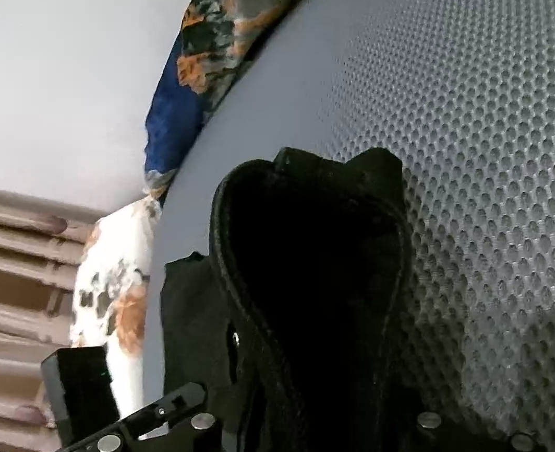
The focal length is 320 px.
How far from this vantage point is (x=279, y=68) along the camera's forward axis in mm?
309

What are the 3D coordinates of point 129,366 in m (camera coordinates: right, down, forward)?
(-0.357, 0.311, 0.646)

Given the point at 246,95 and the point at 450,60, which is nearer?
the point at 450,60

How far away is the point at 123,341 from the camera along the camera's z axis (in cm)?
67.1

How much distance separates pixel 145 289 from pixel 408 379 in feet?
2.390

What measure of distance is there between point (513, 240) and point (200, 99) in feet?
1.656

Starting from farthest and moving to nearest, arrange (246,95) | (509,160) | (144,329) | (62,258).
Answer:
(62,258), (144,329), (246,95), (509,160)

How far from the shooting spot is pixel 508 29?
94 mm

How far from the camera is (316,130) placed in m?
0.213

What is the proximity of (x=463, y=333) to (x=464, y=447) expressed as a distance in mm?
45

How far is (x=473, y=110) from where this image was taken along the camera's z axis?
106 mm

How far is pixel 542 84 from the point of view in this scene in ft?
0.260

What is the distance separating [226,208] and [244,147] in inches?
10.01

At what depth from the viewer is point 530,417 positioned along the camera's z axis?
6.3 cm

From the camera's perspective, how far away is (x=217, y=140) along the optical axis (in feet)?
1.449

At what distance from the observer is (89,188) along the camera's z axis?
0.951m

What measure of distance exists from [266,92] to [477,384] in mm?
318

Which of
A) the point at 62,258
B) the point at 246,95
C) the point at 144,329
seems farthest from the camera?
the point at 62,258

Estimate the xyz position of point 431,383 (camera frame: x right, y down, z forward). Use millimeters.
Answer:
(57, 58, 100)

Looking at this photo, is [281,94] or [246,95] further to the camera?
[246,95]

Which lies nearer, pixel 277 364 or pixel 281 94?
pixel 277 364

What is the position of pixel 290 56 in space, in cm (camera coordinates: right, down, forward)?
(0.8, -17.3, 29.6)
